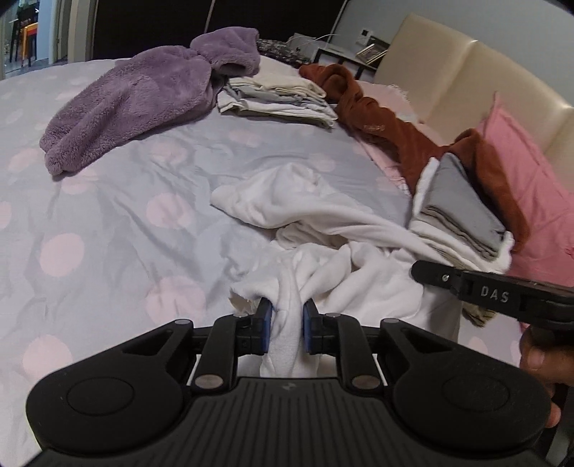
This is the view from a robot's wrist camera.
Question: For this image, determine the depth of the surface at (262, 66). Give it in centimeters. No need to be exact.
Answer: About 63 cm.

Question: Depth reading at the surface at (249, 64)? Give it in centimeters. No need to be exact.
Answer: About 56 cm.

Question: How much greater is the camera distance to the surface at (278, 15) than to the surface at (429, 152)? Give it in centimeters. No need to be exact.
Answer: About 80 cm.

Question: Checking: how far is the surface at (429, 152) from the surface at (310, 41)? Give it in centimeters. No need to be exact.
Answer: About 105 cm.

Question: Give the depth of the surface at (468, 227) relative to the camera. Give it in centimeters. No need to be exact.
Answer: About 42 cm.

Question: Quick one: depth of the surface at (228, 74)? Give it in centimeters. No need to be exact.
Answer: About 57 cm.

Question: In this picture, how far from the camera is the surface at (310, 41)? Give it in centimeters. No need to be exact.
Answer: About 116 cm.

